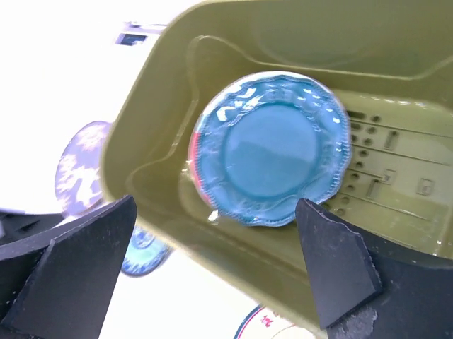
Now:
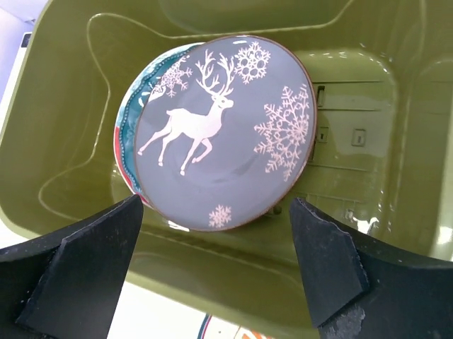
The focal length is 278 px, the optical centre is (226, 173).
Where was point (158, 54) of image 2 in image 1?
[244, 75]
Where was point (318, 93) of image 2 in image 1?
[390, 137]
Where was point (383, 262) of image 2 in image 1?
on the gripper
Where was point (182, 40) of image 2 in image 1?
[270, 67]
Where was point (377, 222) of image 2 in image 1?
hidden
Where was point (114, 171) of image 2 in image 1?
[183, 170]
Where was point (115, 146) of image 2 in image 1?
[189, 149]
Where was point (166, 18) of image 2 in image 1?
[261, 46]
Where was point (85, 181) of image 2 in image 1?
[161, 174]
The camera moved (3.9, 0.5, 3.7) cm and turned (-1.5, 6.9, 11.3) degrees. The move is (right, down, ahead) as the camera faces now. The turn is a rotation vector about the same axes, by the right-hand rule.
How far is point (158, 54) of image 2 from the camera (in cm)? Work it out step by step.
Match in image 1: (244, 75)
Lens distortion: small
Corrected for the turn = (244, 75) rotated by (1.5, -6.9, -11.3) degrees = (190, 68)
Disparity in x = 190 - 158 = 32 px
Pixels from centre = 190 - 226 = -36 px
Depth = (focal length · move right - pixels from centre · move ahead) / disparity = (278 · 3.9 - (-36) · 3.7) / 32 = (1084.2 - (-133.2)) / 32 = 1217.4 / 32 = 38.0 cm
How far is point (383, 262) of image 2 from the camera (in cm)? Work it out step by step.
Match in image 1: it moves with the camera, so can't triangulate
Depth ≈ 6.6 cm
